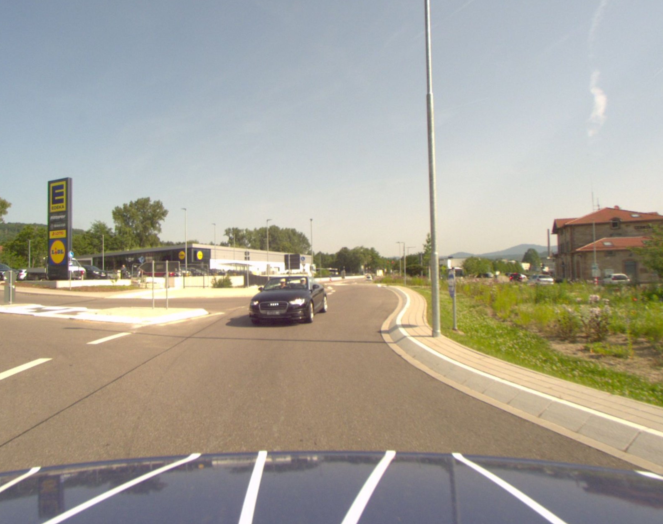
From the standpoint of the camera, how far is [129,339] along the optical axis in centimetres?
906

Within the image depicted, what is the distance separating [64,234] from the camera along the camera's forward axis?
2563cm

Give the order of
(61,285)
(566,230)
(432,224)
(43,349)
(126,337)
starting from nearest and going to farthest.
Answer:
1. (432,224)
2. (43,349)
3. (126,337)
4. (61,285)
5. (566,230)

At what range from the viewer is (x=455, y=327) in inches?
400

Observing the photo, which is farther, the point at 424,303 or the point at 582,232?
the point at 582,232

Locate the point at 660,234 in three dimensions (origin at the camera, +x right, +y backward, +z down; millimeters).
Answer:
(9367, -13086, -800)

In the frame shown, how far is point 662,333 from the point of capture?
717cm

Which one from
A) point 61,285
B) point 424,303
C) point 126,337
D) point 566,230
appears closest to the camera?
point 126,337

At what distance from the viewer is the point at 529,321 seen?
9.27 meters

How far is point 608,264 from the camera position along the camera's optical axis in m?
55.3

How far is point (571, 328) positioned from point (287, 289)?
7.77 m

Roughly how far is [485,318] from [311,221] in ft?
83.4

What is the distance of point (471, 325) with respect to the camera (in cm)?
1079

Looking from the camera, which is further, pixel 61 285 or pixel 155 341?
pixel 61 285

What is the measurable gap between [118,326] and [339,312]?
7.56 meters

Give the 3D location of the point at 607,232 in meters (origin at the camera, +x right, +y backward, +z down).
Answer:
(37.11, -60.63, -4.04)

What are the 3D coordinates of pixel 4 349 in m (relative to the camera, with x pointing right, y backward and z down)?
(-7.41, -7.36, 2.00)

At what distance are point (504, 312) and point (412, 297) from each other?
22.1 feet

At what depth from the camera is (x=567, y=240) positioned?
217ft

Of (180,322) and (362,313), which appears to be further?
(362,313)

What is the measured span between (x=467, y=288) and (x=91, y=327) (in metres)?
17.9

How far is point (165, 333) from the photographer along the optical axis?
33.1 ft

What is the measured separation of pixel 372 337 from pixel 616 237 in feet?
196
